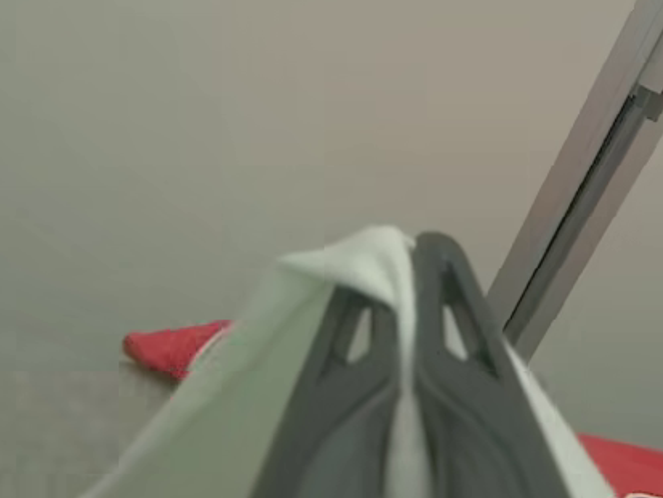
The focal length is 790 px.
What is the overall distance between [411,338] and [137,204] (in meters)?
0.505

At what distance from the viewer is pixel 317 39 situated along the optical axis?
0.513 meters

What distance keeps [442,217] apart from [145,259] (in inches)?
8.54

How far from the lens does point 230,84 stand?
527mm

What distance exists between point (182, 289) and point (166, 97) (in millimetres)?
149

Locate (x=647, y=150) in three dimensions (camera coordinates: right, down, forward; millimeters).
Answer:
(236, -73, 563)

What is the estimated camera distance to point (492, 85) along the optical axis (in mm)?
532

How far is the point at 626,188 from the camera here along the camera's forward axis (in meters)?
0.579

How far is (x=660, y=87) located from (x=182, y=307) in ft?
1.267

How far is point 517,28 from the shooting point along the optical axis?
512mm

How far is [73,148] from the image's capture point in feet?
1.795

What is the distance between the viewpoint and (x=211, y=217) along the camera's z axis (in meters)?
0.575

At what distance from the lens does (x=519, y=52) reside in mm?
521

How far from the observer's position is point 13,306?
603 mm

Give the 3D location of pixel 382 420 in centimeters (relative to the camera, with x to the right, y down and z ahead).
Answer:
(0.5, 1.7, 7.8)

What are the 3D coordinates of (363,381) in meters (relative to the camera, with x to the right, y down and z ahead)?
(0.003, 0.013, 0.080)
